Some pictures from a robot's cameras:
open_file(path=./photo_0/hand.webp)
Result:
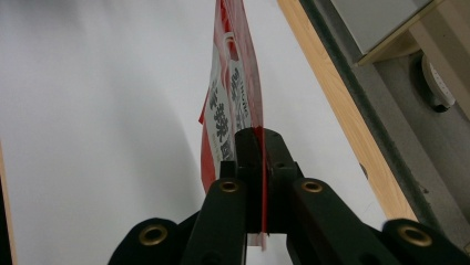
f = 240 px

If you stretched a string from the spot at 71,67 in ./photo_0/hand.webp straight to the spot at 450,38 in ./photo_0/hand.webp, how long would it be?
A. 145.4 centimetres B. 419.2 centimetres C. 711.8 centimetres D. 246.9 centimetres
A. 145.4 centimetres
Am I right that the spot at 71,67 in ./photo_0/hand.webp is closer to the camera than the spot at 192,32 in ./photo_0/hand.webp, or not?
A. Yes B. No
A. Yes
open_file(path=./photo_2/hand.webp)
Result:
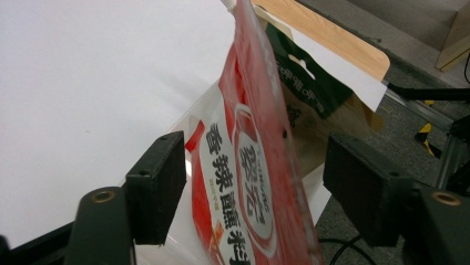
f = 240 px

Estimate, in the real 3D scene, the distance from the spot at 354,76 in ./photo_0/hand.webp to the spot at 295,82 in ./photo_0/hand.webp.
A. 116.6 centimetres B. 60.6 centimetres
A. 116.6 centimetres
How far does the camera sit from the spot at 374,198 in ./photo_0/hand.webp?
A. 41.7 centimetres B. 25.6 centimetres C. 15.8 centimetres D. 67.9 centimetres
A. 41.7 centimetres
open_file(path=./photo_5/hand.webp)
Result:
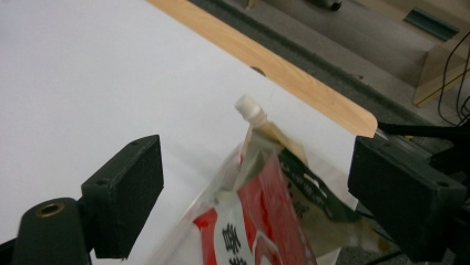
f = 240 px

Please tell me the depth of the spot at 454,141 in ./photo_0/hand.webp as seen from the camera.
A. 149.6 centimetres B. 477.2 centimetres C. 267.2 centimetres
A. 149.6 centimetres
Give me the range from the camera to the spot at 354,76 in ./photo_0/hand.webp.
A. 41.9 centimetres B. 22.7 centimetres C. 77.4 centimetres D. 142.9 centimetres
D. 142.9 centimetres
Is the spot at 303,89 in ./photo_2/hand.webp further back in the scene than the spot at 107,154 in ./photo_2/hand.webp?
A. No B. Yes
A. No
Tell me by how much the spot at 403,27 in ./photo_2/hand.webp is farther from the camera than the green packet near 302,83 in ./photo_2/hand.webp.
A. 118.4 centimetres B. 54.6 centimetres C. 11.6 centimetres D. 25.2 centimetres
A. 118.4 centimetres
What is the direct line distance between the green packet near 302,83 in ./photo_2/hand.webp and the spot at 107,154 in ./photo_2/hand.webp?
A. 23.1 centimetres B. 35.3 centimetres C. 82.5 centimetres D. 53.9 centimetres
A. 23.1 centimetres
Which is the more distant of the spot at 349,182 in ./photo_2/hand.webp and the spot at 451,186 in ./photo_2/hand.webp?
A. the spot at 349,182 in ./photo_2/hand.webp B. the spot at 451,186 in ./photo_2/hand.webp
B. the spot at 451,186 in ./photo_2/hand.webp
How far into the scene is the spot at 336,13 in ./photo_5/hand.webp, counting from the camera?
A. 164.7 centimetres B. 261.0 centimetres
A. 164.7 centimetres
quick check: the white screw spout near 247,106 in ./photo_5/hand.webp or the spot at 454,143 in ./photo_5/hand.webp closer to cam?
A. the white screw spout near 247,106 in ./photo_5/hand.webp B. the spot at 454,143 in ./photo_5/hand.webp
A. the white screw spout near 247,106 in ./photo_5/hand.webp
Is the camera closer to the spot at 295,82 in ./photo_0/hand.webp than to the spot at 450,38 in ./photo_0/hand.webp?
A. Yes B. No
A. Yes
